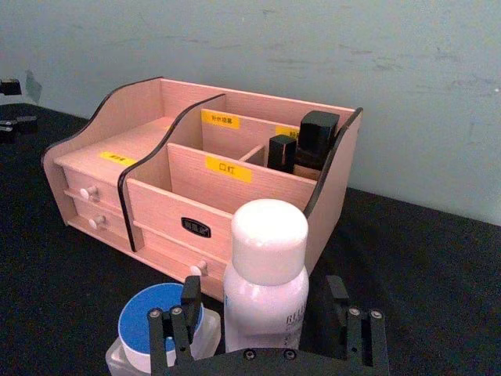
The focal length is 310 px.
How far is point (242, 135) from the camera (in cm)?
33.6
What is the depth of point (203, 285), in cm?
28.5
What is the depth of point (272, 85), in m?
0.451
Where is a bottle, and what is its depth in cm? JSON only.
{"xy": [264, 281], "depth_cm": 13.7}
